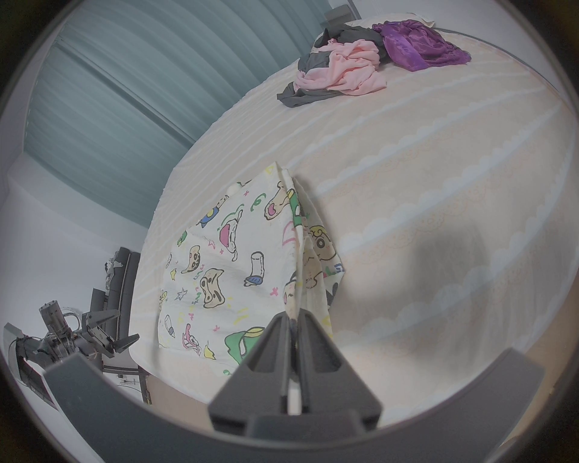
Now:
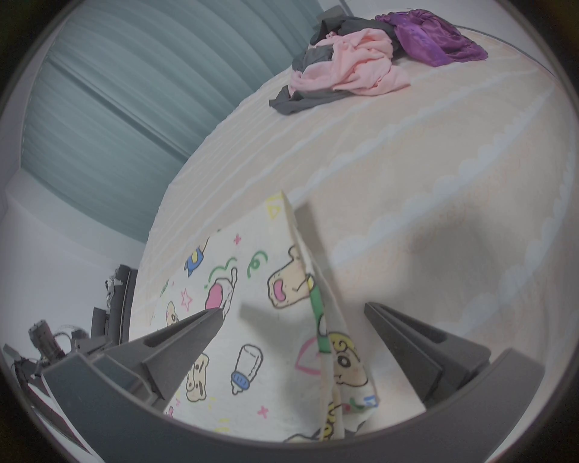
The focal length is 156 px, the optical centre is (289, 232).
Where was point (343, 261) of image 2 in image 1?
[322, 192]
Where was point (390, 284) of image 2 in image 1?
[348, 200]
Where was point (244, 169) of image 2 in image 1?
[256, 147]
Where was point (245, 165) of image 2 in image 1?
[256, 144]
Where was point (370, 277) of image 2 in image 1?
[337, 198]
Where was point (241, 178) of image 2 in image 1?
[253, 154]
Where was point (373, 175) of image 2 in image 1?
[344, 147]
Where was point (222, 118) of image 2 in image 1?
[228, 107]
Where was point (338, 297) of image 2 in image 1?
[318, 211]
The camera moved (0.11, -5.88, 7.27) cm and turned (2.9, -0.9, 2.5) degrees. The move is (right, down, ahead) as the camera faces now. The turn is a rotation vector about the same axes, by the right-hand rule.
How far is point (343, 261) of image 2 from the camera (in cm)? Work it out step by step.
Same point in image 1: (322, 192)
Lens distortion: small
Corrected for the turn = (322, 192) rotated by (-2.9, 0.9, -2.5) degrees = (323, 199)
Parallax in y = 199 - 261 = -62 px
Pixels from centre = 199 - 232 = -33 px
Depth = (focal length · move down - pixels from centre · move ahead) / parallax = (156 · (-5.88) - (-33) · 7.27) / (-62) = (-917.28 - (-239.91)) / (-62) = -677.37 / (-62) = 10.9 cm
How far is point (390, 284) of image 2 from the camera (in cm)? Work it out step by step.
Same point in image 1: (348, 200)
Lens distortion: too large to triangulate
Estimated depth ≈ 8.1 cm
